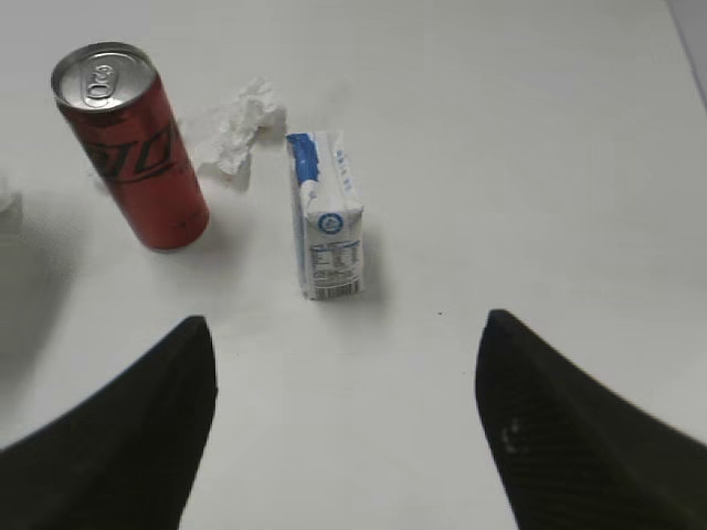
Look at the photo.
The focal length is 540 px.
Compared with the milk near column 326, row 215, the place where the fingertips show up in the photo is lower.
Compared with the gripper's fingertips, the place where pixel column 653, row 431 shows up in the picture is lower.
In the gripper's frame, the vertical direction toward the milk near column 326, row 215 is down.
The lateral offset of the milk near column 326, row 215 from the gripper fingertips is 1.0 cm left.
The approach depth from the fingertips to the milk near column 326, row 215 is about 17.6 cm.
